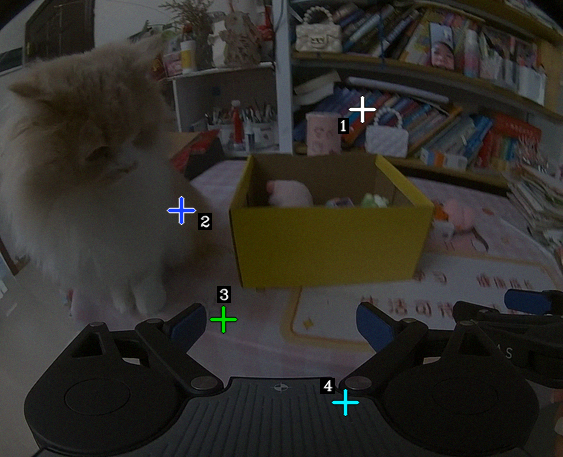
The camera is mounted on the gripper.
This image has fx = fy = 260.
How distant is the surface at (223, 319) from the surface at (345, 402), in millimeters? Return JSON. {"answer_mm": 269}
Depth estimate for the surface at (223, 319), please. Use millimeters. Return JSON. {"answer_mm": 302}
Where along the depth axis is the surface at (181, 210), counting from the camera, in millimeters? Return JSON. {"answer_mm": 311}
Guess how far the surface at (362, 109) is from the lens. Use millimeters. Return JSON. {"answer_mm": 691}
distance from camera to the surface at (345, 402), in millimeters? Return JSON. {"answer_mm": 52}
